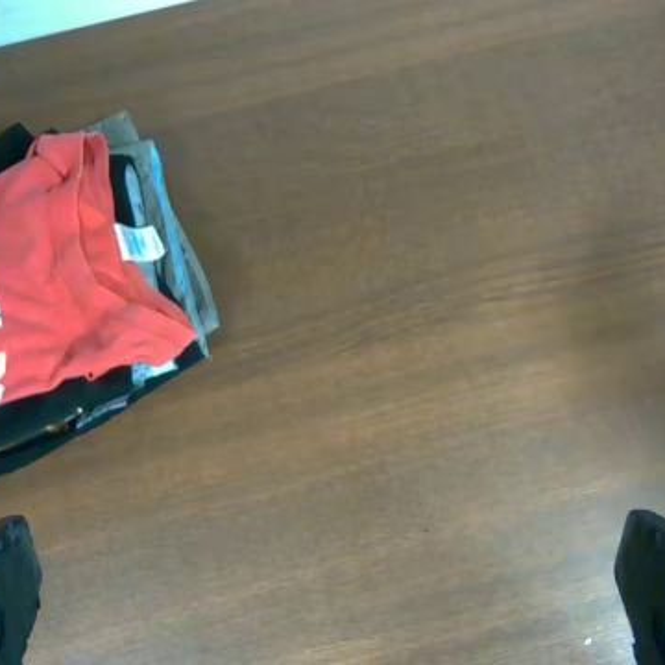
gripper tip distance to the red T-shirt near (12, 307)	0.45 meters
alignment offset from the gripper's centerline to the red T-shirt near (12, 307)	0.25 meters to the left, 0.11 meters down
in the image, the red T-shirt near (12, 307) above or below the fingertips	above
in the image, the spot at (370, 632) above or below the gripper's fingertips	below
